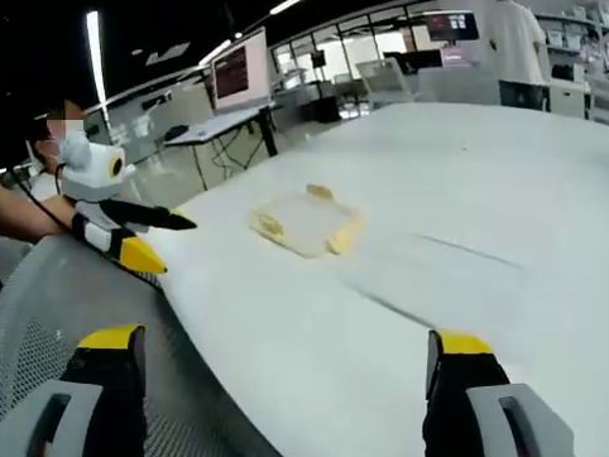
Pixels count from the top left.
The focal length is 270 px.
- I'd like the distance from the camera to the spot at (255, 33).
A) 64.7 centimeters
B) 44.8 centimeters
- A)
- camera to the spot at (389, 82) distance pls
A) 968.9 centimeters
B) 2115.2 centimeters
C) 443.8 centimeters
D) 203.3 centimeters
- D)
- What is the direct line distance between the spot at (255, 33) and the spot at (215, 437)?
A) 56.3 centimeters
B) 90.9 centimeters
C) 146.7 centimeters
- B)
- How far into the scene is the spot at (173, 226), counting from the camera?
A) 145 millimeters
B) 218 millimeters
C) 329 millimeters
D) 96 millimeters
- C)
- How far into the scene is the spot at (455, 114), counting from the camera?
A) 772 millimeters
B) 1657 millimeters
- A)
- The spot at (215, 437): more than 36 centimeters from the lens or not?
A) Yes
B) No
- B)
